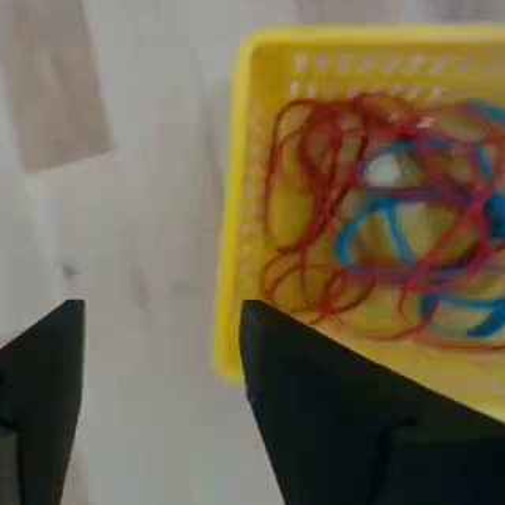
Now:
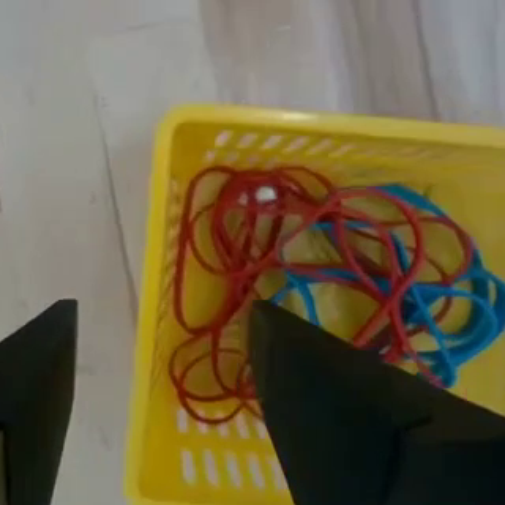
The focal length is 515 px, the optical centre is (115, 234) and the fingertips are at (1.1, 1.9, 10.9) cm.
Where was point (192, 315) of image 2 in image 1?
[282, 234]
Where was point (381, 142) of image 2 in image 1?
[457, 52]
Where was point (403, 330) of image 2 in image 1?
[489, 245]
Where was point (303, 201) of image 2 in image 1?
[385, 124]
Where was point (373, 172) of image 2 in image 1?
[454, 90]
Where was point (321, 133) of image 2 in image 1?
[391, 46]
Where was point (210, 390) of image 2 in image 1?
[296, 303]
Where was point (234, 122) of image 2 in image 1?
[305, 42]
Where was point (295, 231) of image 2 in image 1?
[378, 153]
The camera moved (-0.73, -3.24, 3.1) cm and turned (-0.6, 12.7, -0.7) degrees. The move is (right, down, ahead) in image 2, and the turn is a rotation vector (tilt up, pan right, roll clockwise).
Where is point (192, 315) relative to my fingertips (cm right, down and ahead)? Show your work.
Same point in image 1: (282, 234)
Lens distortion: small
With the camera's turn undone = (282, 234) rotated by (0.6, -12.7, 0.7) degrees = (162, 230)
Disparity in y = 230 - 315 = -85 px
Pixels from centre = 230 - 234 = -4 px
Depth = (focal length * move down - pixels from centre * move ahead) / disparity = (515 * (-3.24) - (-4) * 3.1) / (-85) = (-1668.6 - (-12.4)) / (-85) = -1656.2 / (-85) = 19.5 cm
Right of the camera = (x - centre x) * depth / focal length = (192 - 115) * 19.5 / 515 = 2.9 cm
Down from the camera = (y - centre y) * depth / focal length = (315 - 234) * 19.5 / 515 = 3.1 cm
Offset = (right, down, depth) - fingertips = (2.9, 3.1, 19.5) - (1.1, 1.9, 10.9) = (1.8, 1.2, 8.6) cm
Between the fingers? no
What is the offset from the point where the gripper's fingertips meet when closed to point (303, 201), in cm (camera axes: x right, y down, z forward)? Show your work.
Same point in image 1: (385, 124)
Lens distortion: small
With the camera's turn undone = (385, 124) rotated by (0.6, -12.7, 0.7) degrees = (254, 130)
Disparity in y = 130 - 201 = -71 px
Pixels from centre = 130 - 234 = -104 px
Depth = (focal length * move down - pixels from centre * move ahead) / disparity = (515 * (-3.24) - (-104) * 3.1) / (-71) = (-1668.6 - (-322.4)) / (-71) = -1346.2 / (-71) = 19.0 cm
Right of the camera = (x - centre x) * depth / focal length = (303 - 115) * 19.0 / 515 = 6.9 cm
Down from the camera = (y - centre y) * depth / focal length = (201 - 234) * 19.0 / 515 = -1.2 cm
Offset = (right, down, depth) - fingertips = (6.9, -1.2, 19.0) - (1.1, 1.9, 10.9) = (5.8, -3.1, 8.1) cm
Between the fingers? no
